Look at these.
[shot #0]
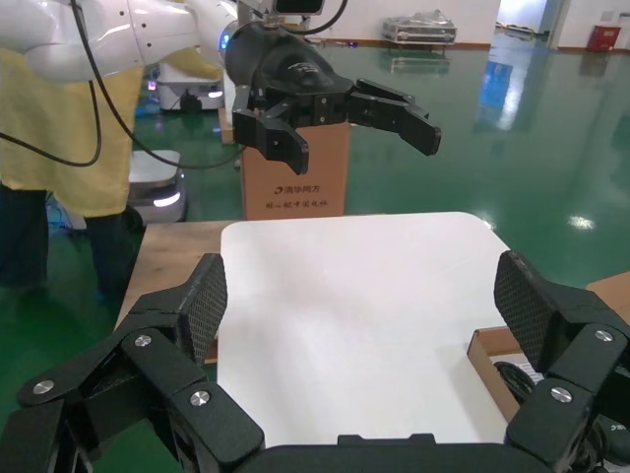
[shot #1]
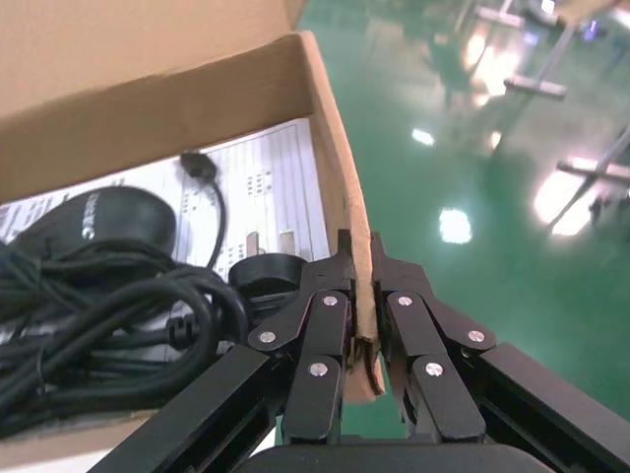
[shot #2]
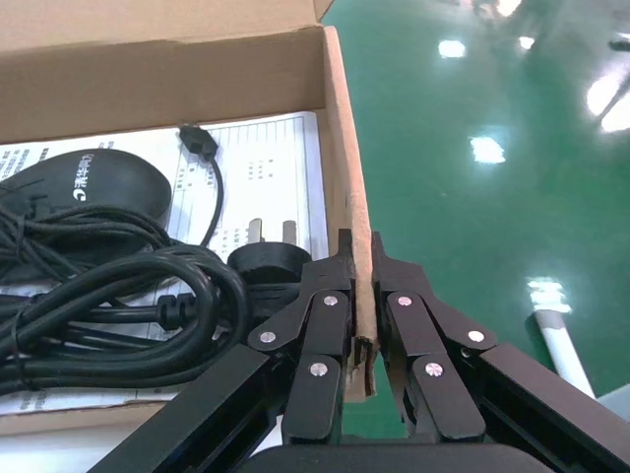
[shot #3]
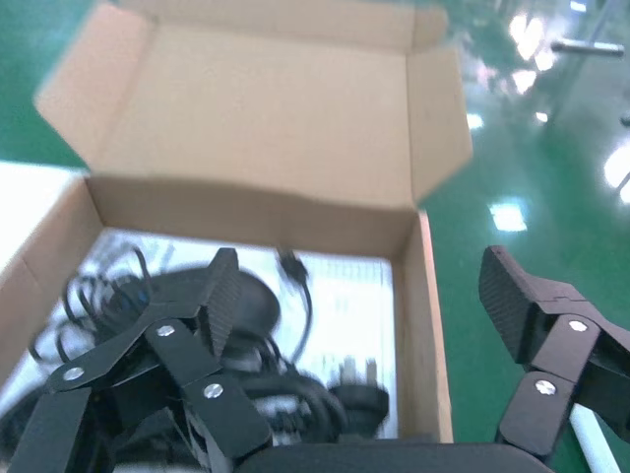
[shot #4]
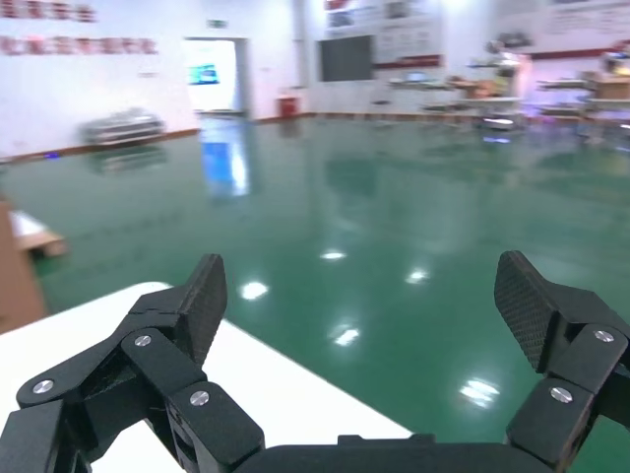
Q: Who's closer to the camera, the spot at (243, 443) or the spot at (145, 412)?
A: spot at (243, 443)
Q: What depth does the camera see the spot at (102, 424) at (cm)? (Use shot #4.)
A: 9.6
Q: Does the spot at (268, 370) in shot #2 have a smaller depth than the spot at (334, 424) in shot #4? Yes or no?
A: yes
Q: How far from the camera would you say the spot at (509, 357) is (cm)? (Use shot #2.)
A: 9.1
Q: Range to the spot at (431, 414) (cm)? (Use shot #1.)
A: 7.5
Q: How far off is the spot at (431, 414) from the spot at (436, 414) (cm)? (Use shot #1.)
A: 0.1
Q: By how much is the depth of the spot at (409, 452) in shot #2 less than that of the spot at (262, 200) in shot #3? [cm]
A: 25.2
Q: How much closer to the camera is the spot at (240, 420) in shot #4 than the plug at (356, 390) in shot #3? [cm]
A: 18.4
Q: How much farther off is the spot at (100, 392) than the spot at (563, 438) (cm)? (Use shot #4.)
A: 2.5
